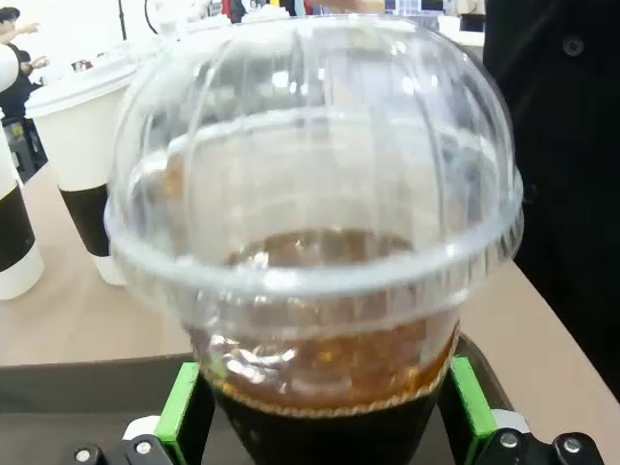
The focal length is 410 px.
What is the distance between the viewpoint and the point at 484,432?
89mm

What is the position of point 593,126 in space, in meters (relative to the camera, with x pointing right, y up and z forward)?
(0.206, 0.081, 0.247)

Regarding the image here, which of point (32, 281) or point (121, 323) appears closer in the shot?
point (121, 323)

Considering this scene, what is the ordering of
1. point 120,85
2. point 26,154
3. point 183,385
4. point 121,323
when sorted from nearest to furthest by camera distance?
1. point 183,385
2. point 120,85
3. point 121,323
4. point 26,154

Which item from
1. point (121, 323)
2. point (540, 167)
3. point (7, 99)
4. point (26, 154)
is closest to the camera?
point (121, 323)

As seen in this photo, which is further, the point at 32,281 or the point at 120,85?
the point at 32,281

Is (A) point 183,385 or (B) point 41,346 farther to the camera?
(B) point 41,346

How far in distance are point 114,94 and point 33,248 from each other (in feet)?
0.613

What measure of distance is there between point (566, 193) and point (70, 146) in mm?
368

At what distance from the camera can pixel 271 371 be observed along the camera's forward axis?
8.0cm

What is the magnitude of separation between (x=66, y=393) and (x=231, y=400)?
0.178m

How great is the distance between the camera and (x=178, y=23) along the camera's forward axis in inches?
90.96

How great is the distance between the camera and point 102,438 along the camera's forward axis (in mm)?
190

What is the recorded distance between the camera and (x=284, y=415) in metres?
0.083

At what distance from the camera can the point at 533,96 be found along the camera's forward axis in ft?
0.955

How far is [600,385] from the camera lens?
0.189m

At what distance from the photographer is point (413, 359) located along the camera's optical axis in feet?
0.265

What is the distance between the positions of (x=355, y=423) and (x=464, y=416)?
0.122ft

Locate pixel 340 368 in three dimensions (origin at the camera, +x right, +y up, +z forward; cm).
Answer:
(0.6, -2.6, 7.7)

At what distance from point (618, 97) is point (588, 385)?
19.6 cm

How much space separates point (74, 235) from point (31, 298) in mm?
104

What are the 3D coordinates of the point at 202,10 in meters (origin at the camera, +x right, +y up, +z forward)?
(-0.824, 1.674, 2.756)

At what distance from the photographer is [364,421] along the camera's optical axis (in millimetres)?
85
